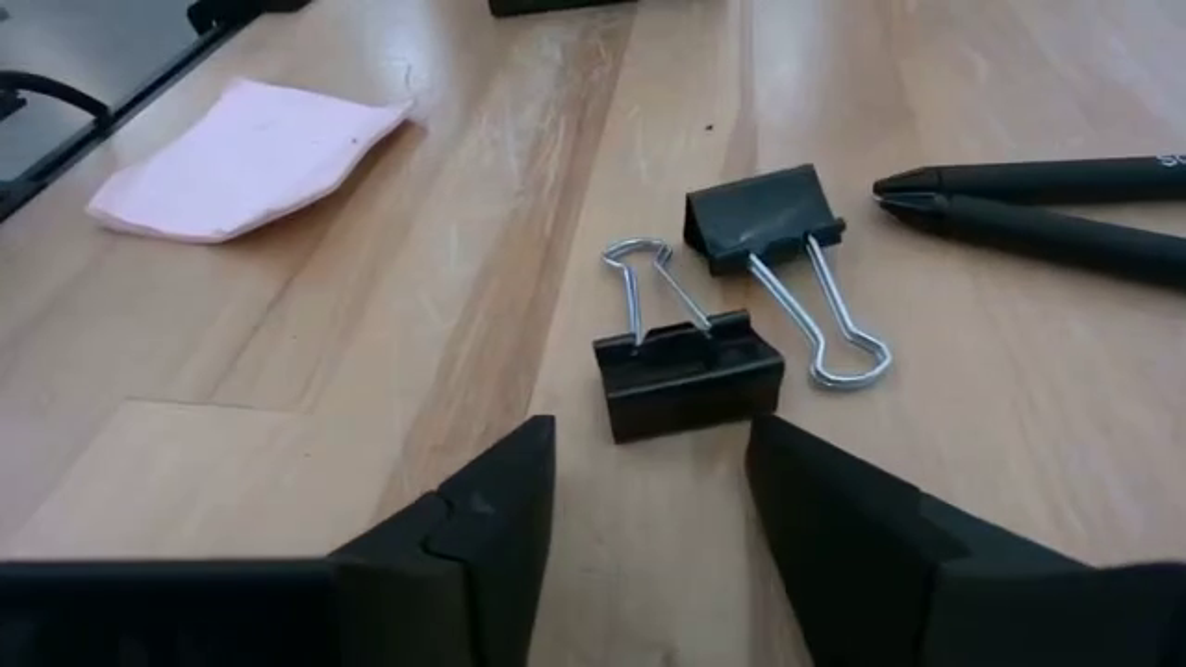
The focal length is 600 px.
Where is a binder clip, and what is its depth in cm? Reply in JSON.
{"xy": [690, 373], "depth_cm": 10.8}
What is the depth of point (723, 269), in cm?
13.9
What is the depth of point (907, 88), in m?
0.19
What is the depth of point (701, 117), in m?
0.19
